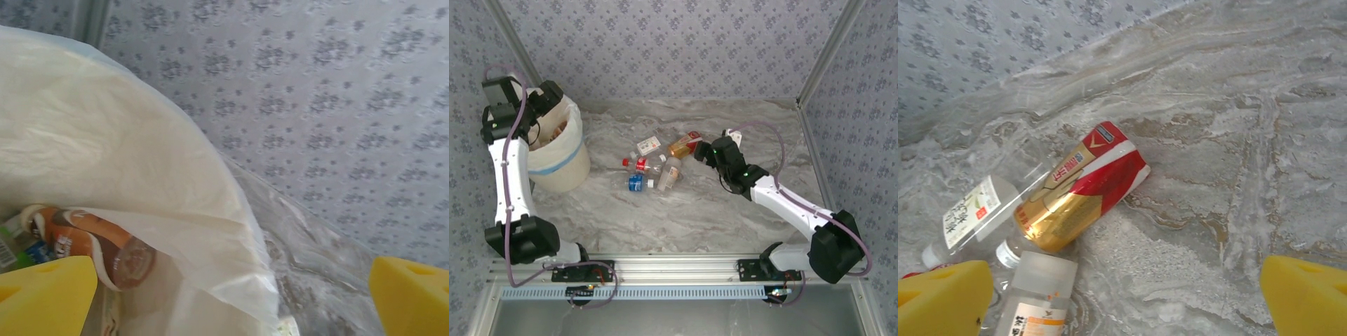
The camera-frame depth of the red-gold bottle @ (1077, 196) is 0.260 meters.
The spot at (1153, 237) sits 0.278 meters from the camera.
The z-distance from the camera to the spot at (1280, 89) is 0.299 meters.
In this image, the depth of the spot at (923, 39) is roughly 0.459 meters.
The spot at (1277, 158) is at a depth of 0.268 meters.
